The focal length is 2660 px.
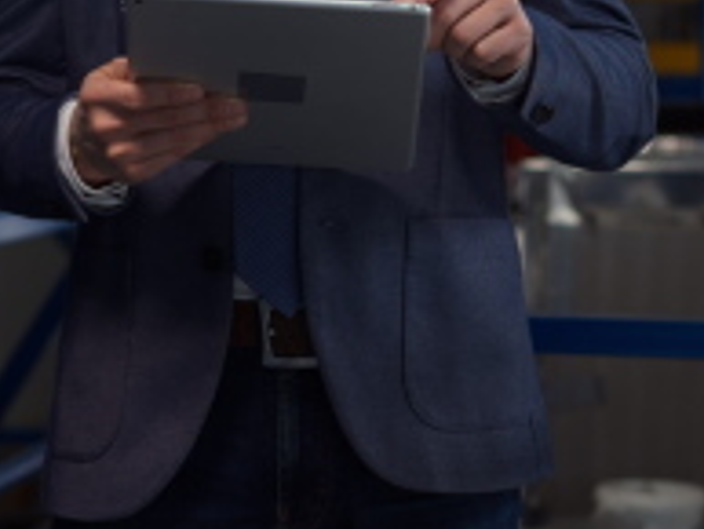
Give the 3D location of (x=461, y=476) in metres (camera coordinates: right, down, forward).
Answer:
(0.09, 0.18, 2.23)

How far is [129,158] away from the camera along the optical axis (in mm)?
2113

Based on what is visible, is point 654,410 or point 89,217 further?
point 654,410

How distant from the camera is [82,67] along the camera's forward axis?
2363 mm

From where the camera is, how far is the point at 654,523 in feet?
14.8

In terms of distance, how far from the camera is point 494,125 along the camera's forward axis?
7.60 feet

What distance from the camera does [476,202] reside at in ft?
7.58

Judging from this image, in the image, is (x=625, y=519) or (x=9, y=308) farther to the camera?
(x=9, y=308)

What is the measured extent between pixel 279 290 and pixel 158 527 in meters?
0.23

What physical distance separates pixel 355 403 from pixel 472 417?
0.12 metres

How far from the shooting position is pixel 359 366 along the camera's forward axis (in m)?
2.21

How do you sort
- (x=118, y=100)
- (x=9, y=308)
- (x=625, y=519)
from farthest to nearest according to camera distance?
1. (x=9, y=308)
2. (x=625, y=519)
3. (x=118, y=100)

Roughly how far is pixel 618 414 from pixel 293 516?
9.28 feet

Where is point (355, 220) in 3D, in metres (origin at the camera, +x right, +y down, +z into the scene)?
(0.00, -0.04, 2.24)

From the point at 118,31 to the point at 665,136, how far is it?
449 cm

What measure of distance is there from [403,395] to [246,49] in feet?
1.27

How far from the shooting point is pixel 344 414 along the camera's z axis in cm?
219

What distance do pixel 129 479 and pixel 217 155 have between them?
0.97 feet

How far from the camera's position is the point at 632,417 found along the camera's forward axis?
16.5ft

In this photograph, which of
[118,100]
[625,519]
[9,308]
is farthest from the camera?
[9,308]

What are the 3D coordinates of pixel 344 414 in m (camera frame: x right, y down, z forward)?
(-0.01, 0.12, 2.19)

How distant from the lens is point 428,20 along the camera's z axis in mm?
1911
